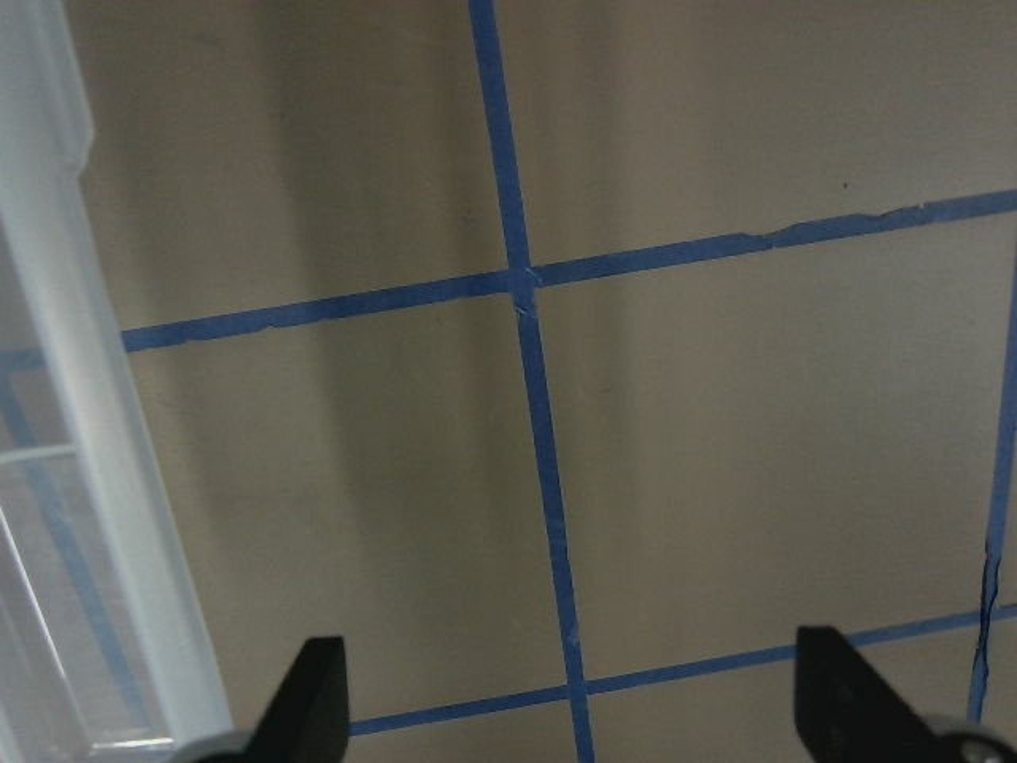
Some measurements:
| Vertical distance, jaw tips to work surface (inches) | 7.8 |
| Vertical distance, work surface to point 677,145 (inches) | 0.0 |
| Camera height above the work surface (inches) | 12.8 |
